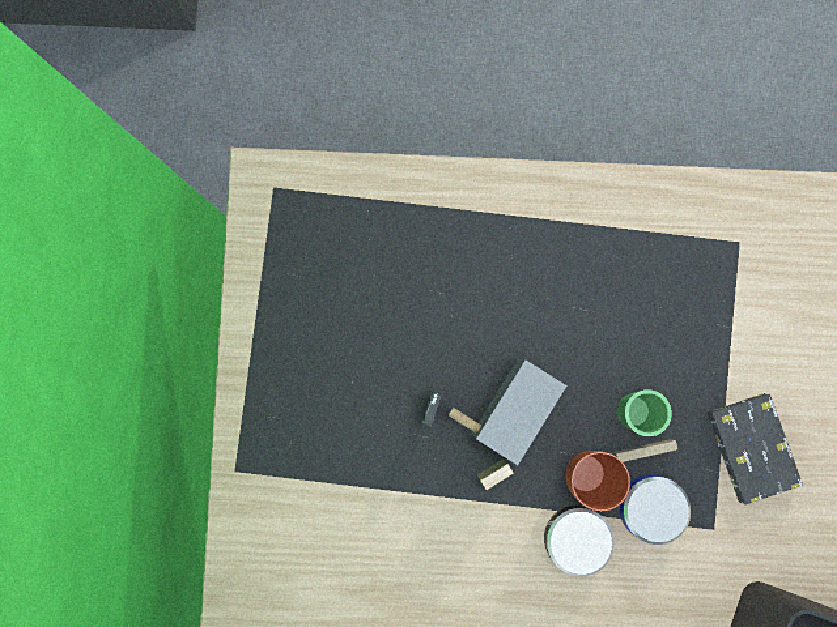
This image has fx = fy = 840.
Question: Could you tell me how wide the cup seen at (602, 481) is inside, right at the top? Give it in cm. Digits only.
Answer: 7

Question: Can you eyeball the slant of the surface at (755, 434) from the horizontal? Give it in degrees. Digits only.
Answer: 0

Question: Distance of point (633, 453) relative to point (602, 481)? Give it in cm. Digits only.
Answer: 6

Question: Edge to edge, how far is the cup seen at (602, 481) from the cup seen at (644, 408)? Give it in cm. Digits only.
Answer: 4

